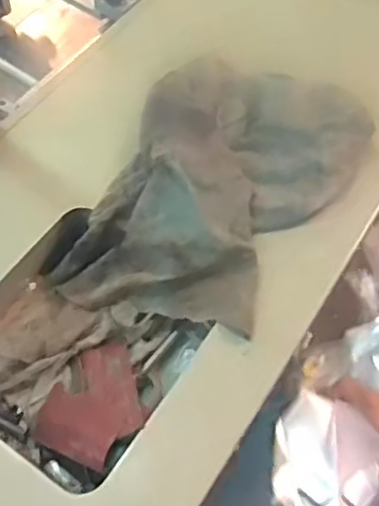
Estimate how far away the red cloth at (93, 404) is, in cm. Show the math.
Edge pixels: (126, 347), (43, 445)
Real size ≈ 9.8 cm
Size in pixels = √((126 - 43)² + (445 - 347)²) = 128 px
Focal length ≈ 640 px
Distance from the camera = focal length × real size / size in pixels = 640 × 9.8 / 128 = 49.0 cm
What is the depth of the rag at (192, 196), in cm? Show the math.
Edge pixels: (288, 74), (156, 314)
Real size ≈ 24.5 cm
Size in pixels = √((288 - 156)² + (314 - 74)²) = 274 px
Distance from the camera = focal length × real size / size in pixels = 640 × 24.5 / 274 = 57.2 cm
